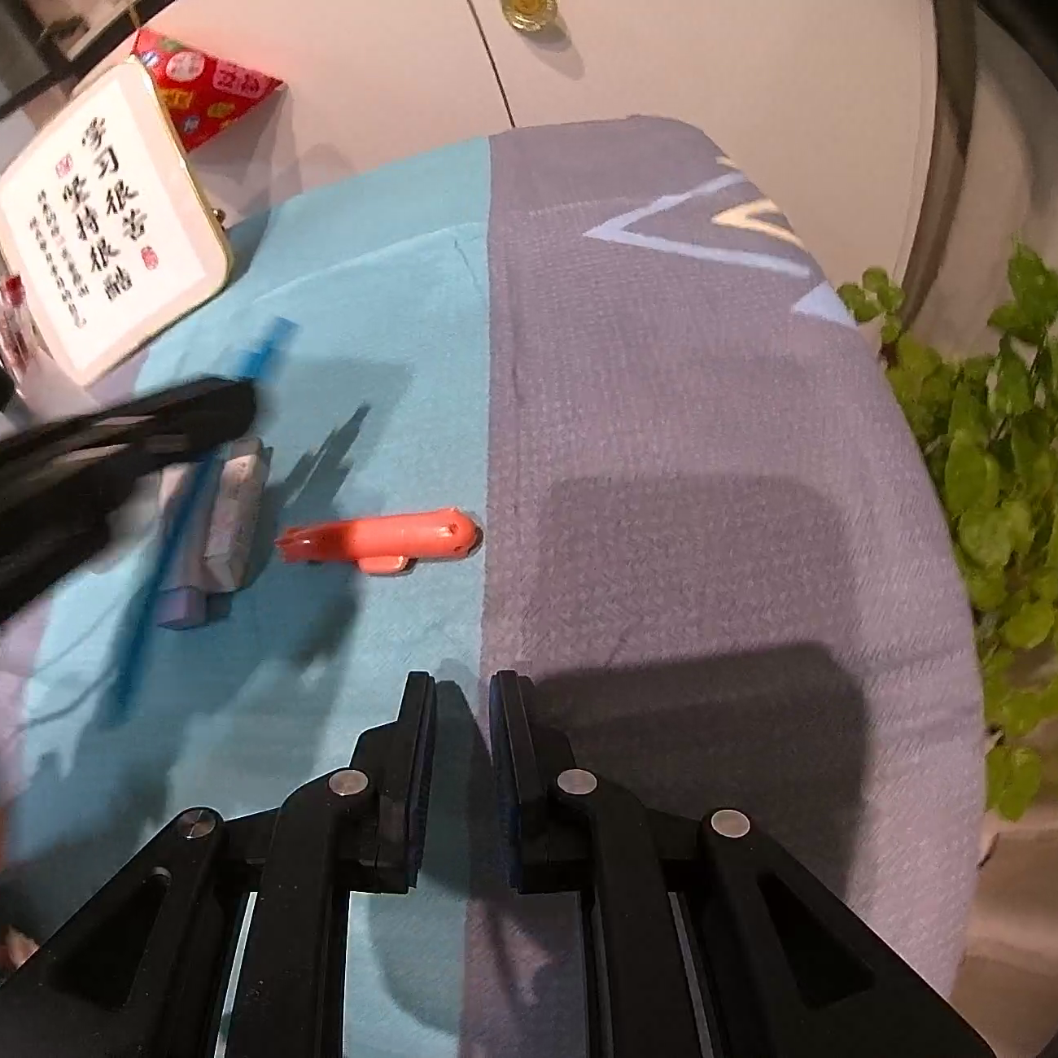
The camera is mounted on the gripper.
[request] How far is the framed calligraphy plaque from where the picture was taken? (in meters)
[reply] 0.243 meters.
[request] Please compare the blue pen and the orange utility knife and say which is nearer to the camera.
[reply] The orange utility knife.
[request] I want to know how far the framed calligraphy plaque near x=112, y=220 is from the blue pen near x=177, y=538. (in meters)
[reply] 0.295 meters.
